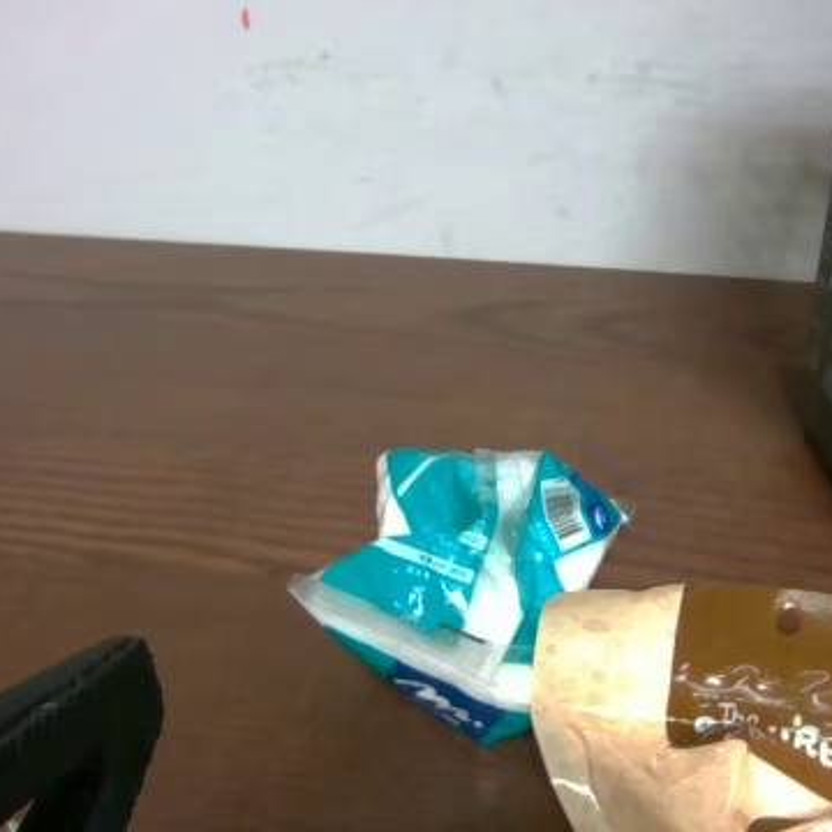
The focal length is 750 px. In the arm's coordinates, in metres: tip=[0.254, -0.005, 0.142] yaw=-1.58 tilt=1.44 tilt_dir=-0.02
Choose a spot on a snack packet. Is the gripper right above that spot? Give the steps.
Snack packet: at (500, 528)
Spot straight below the gripper: below the image
Error right in the image ≈ 0.002 m
Error up in the image ≈ 0.140 m
Image right, in the arm's axes = (cos(yaw), sin(yaw)) = (cos(-1.58), sin(-1.58)) = (-0.009, -1.000)
Image up, in the arm's axes = (-sin(yaw), cos(yaw)) = (1.000, -0.009)
Move = error right × image right + error up × image up = 0.002 × (-0.009, -1.000) + 0.140 × (1.000, -0.009) = (0.140, -0.003) m
Target = tip + move = (0.254, -0.005) + (0.140, -0.003) = (0.394, -0.008) m
Distance to move = √(0.140² + (-0.003)²) = 0.140 m
Lined up (within 0.02 m)? 0.140 ≥ 0.02, so no
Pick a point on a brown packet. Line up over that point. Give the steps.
Brown packet: at (731, 715)
Spot straight below the gripper: below the image
Error right in the image ≈ 0.074 m
Error up in the image ≈ 0.078 m
Image right, in the arm's axes = (cos(yaw), sin(yaw)) = (cos(-1.58), sin(-1.58)) = (-0.009, -1.000)
Image up, in the arm's axes = (-sin(yaw), cos(yaw)) = (1.000, -0.009)
Move = error right × image right + error up × image up = 0.074 × (-0.009, -1.000) + 0.078 × (1.000, -0.009) = (0.077, -0.075) m
Target = tip + move = (0.254, -0.005) + (0.077, -0.075) = (0.331, -0.080) m
Distance to move = √(0.077² + (-0.075)²) = 0.107 m
Lined up before moving (within 0.02 m)? 0.107 ≥ 0.02, so no
